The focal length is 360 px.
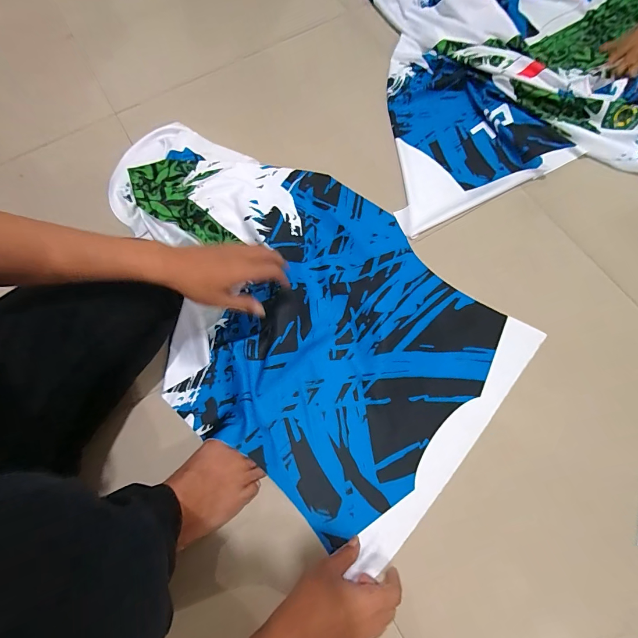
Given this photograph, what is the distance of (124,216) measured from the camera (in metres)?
0.680

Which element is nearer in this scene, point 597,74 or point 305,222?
point 305,222

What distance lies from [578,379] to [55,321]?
79.3 cm

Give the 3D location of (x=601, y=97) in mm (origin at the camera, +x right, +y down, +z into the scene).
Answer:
(527, -415, 672)

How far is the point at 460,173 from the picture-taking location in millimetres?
694

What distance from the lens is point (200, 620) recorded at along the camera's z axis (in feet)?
1.497

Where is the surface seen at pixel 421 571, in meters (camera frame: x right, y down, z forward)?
(0.142, 0.349, 0.495)

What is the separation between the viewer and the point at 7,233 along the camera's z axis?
355 mm

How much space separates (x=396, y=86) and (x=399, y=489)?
76.9 centimetres

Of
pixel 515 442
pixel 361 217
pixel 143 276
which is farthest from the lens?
pixel 361 217

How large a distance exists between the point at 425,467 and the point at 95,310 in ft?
1.633

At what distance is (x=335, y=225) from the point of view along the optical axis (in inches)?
25.61

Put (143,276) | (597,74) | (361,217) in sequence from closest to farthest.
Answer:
(143,276) → (361,217) → (597,74)

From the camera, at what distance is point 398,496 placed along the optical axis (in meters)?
0.507

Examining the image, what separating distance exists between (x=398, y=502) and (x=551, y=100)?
0.778 meters

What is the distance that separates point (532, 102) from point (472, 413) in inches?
24.01

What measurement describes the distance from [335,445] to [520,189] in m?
0.561

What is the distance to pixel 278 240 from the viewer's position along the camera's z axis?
0.616 metres

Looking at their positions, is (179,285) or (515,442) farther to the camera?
(515,442)

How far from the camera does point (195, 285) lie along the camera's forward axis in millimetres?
448

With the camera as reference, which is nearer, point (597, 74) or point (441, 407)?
point (441, 407)

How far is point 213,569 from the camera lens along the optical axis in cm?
48.3

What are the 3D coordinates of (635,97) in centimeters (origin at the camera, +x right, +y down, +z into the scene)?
(58.7, -41.0, 66.7)
